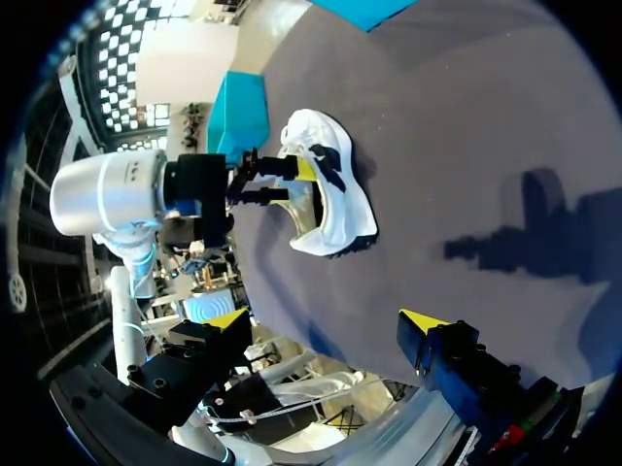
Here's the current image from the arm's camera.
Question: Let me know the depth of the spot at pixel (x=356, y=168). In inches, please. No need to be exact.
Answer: 13in

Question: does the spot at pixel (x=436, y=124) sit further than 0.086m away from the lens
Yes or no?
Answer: Yes

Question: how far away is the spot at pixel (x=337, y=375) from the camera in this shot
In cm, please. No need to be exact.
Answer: 157cm

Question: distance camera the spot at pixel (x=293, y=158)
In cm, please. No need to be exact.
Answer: 26cm

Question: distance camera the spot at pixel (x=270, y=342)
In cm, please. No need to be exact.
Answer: 327cm

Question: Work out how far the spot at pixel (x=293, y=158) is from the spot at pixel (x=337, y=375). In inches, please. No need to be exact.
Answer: 74in

